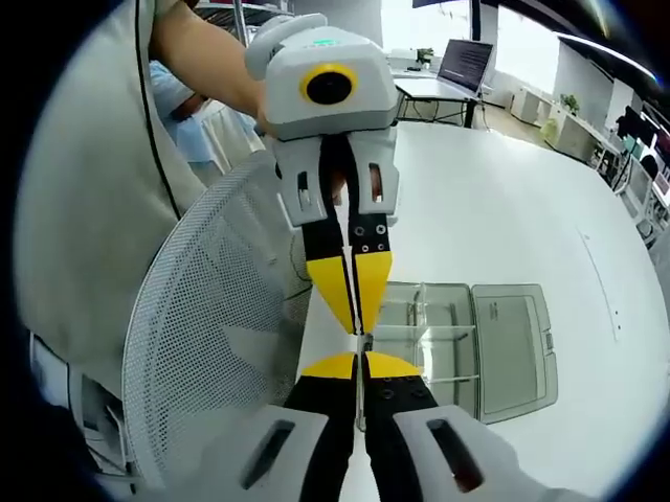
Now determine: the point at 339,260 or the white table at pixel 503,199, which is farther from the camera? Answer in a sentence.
Of the point at 339,260 and the white table at pixel 503,199, the one farther from the camera is the white table at pixel 503,199.

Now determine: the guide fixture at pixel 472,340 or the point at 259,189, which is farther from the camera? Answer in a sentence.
Of the guide fixture at pixel 472,340 and the point at 259,189, the one farther from the camera is the point at 259,189.

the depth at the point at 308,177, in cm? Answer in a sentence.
Along the camera's viewing axis, the point at 308,177 is 12.8 centimetres out.

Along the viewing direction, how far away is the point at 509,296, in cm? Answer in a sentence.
Seen from the camera, the point at 509,296 lies at a depth of 22.8 centimetres.

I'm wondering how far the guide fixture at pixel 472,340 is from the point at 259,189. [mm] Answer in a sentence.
The straight-line distance between the point at 259,189 and the guide fixture at pixel 472,340 is 322 millimetres.

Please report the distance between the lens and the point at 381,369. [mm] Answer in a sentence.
The distance from the camera to the point at 381,369 is 89 millimetres.

